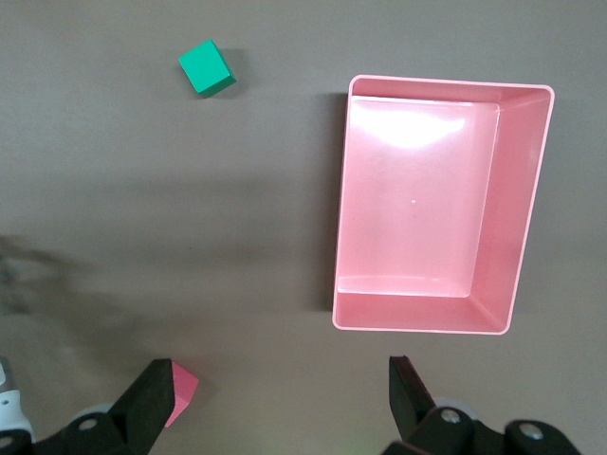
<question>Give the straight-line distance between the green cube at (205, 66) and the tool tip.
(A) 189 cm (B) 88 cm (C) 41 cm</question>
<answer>C</answer>
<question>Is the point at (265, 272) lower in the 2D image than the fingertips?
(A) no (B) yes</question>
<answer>A</answer>
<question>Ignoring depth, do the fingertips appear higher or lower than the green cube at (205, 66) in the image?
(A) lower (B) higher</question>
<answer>A</answer>
